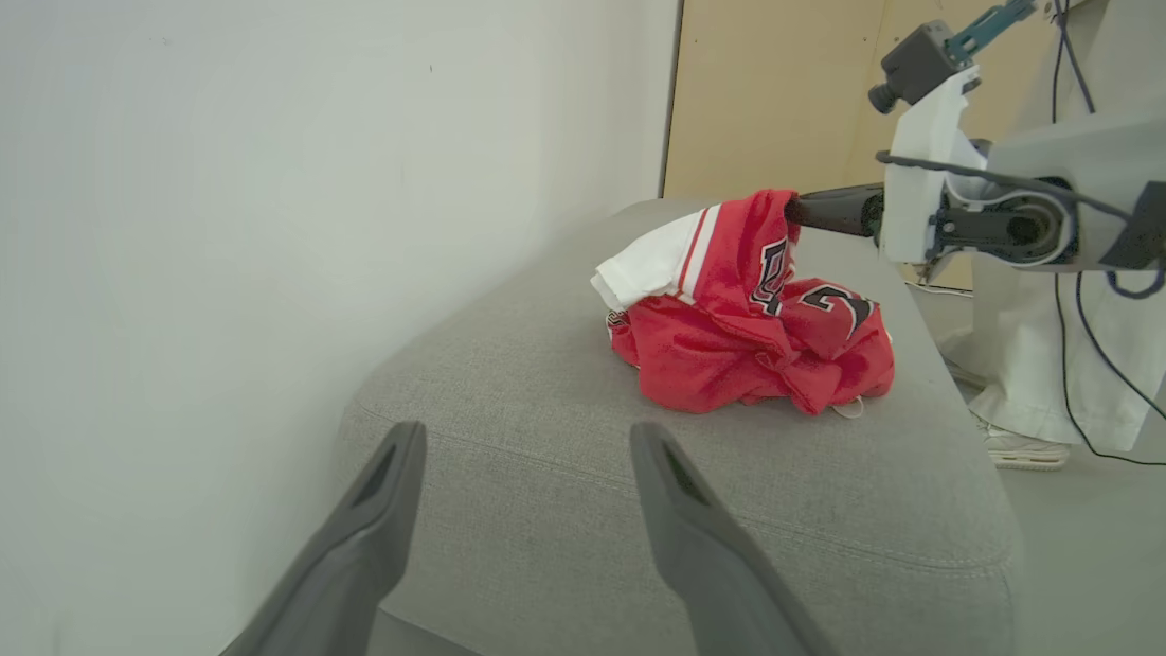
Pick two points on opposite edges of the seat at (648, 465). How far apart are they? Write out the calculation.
Actual size ≈ 49.3 cm
Endpoints: (351, 402), (1017, 544)
Apparent size = √((1017 - 351)² + (544 - 402)²) = 681 px
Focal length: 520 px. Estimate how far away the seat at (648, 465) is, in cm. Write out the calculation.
Depth = focal length × actual size / apparent size = 520 × 49.3 / 681 = 37.6 cm
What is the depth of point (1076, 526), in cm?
77.5
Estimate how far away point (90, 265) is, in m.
0.35
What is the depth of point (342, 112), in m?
0.51
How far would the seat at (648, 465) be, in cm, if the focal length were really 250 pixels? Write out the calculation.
Depth = focal length × actual size / apparent size = 250 × 49.3 / 681 = 18.1 cm
